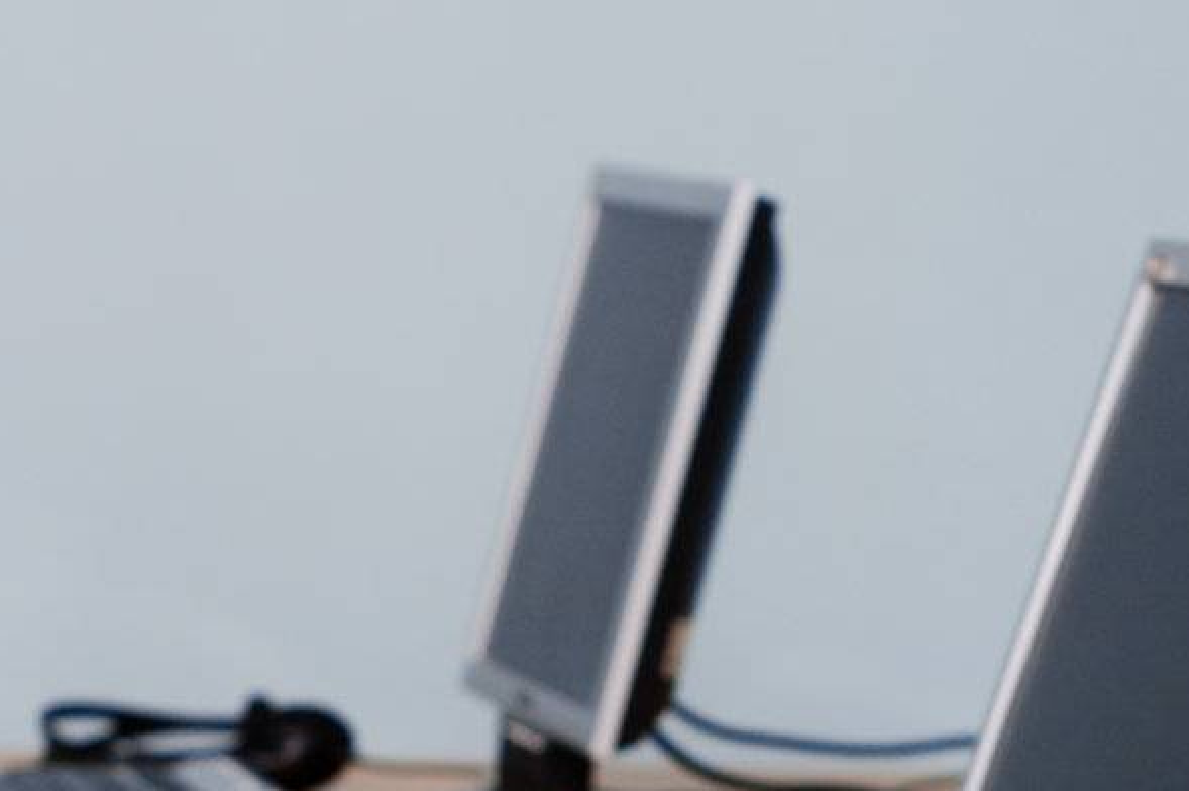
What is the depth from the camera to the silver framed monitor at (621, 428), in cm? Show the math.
Edge pixels: (700, 181), (557, 747)
True size across the line of sight ≈ 28.5 cm
Apparent size = √((700 - 557)² + (747 - 181)²) = 584 px
Focal length ≈ 7500 px
Distance = focal length × true size / apparent size = 7500 × 28.5 / 584 = 366.0 cm
